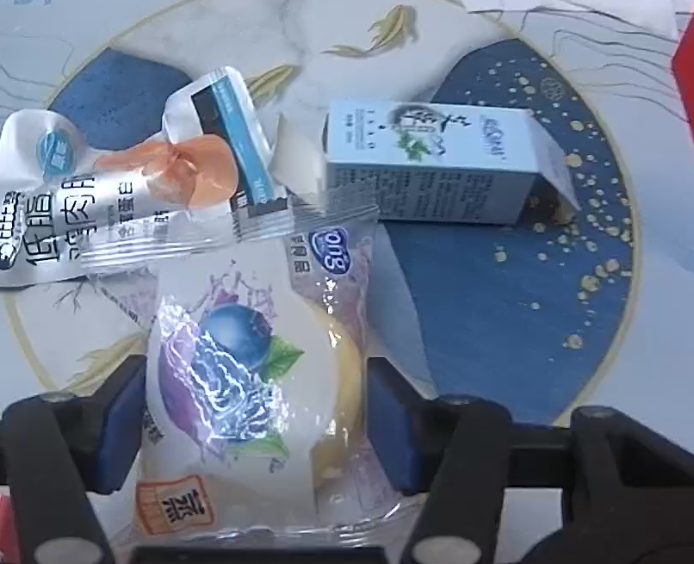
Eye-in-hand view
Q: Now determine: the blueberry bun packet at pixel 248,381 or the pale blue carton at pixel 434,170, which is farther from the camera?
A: the pale blue carton
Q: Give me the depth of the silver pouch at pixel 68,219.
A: 8.1in
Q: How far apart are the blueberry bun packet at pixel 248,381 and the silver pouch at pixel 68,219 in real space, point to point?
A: 4.5in
